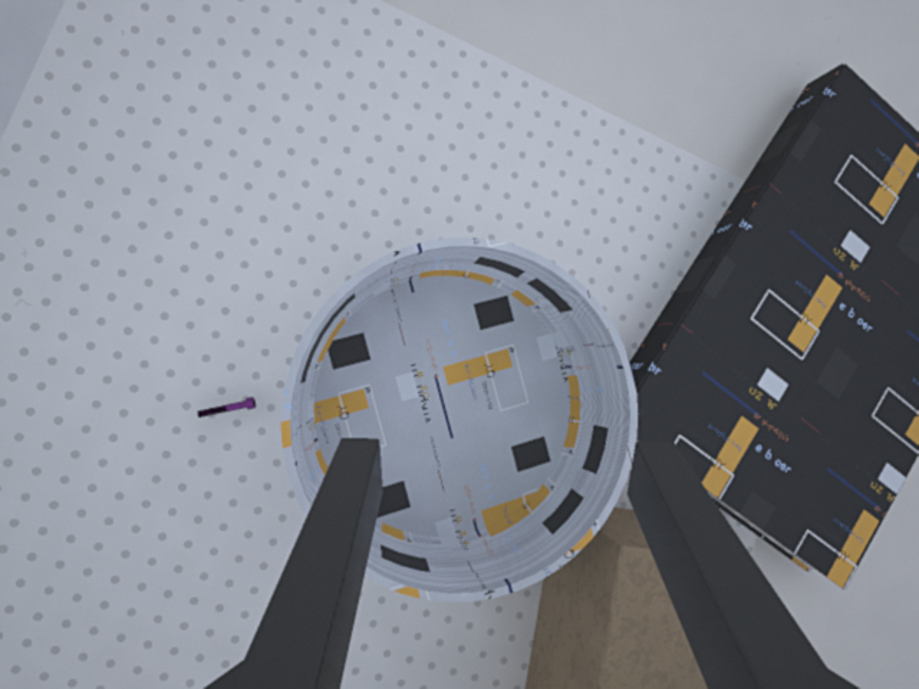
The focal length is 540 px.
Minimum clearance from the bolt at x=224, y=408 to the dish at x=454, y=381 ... 2.0 cm
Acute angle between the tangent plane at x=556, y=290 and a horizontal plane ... 88 degrees
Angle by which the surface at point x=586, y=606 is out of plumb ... 0 degrees
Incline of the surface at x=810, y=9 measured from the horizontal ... 0 degrees
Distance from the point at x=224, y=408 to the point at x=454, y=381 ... 8.8 cm
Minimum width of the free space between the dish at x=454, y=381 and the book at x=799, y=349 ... 1.0 cm
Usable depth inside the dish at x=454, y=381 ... 4.3 cm
